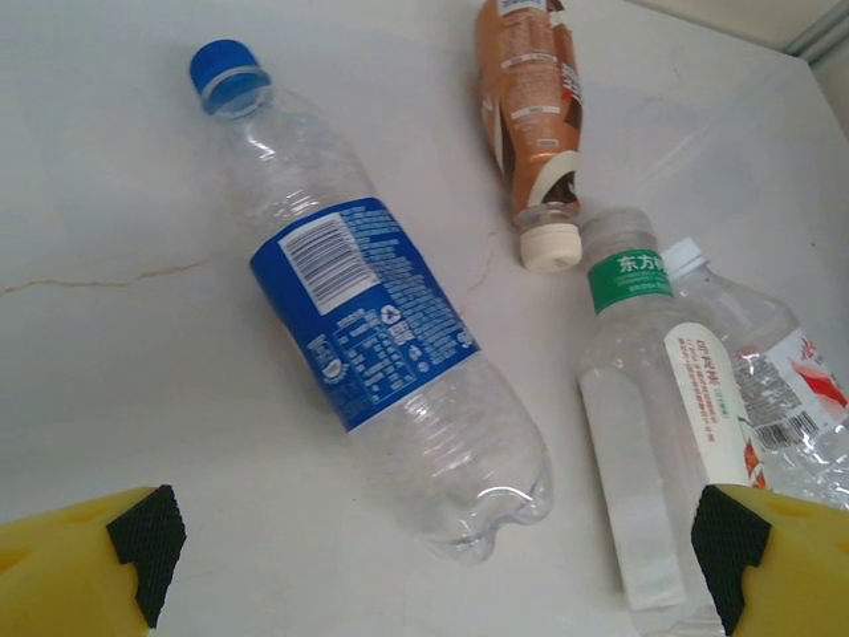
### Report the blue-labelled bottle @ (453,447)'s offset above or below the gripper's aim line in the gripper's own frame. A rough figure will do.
0.05 m down.

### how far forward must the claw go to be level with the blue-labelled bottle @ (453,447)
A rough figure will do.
Roughly 0.08 m.

